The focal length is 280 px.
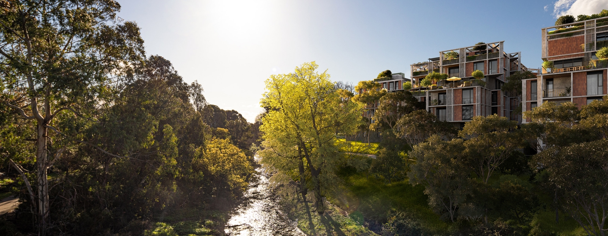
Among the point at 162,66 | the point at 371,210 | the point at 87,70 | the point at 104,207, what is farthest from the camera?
the point at 162,66

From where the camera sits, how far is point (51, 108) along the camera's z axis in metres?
20.3

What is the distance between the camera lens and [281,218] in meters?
28.2

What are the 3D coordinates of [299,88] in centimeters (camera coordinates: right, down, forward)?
(-36, -283, 2656)

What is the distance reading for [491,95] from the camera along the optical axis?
52384mm

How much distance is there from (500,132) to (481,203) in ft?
20.8

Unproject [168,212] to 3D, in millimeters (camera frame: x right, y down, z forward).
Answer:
(-13036, 9140, 27136)

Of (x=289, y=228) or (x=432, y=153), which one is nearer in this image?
(x=432, y=153)

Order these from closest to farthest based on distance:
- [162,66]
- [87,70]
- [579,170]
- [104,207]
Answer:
[579,170], [87,70], [104,207], [162,66]

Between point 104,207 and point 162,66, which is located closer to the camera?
point 104,207

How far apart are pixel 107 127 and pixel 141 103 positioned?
4527mm

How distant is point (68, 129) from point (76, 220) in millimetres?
7443

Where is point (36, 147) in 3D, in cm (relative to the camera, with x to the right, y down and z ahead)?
(-1864, 205, 1976)

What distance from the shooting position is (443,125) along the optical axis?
122 ft

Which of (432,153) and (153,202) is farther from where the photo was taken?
(153,202)

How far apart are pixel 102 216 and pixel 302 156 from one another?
16.9 m

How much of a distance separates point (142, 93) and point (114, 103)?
2124 mm

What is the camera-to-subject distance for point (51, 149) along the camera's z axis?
2068 centimetres

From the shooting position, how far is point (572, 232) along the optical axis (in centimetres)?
1704

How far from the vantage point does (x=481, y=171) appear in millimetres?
25224

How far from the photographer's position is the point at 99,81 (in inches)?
716

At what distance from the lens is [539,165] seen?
19124 millimetres

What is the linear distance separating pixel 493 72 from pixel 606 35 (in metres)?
17.5
